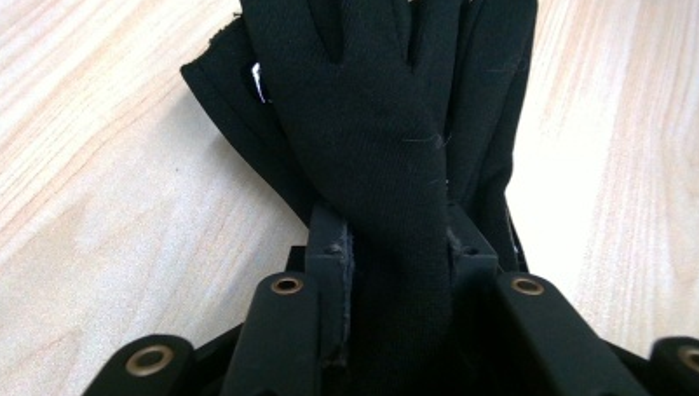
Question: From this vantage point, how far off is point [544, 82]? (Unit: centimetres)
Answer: The camera is 15.4 centimetres from point [544, 82].

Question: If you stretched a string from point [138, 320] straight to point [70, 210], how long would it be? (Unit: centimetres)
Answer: Straight line: 4.0 centimetres.

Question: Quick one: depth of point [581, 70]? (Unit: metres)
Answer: 0.159 metres or so.

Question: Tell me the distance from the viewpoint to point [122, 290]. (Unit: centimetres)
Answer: It's roughly 10.8 centimetres from the lens.

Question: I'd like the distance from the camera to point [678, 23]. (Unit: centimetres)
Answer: 17.7 centimetres, roughly.

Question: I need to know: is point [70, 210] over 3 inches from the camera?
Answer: yes

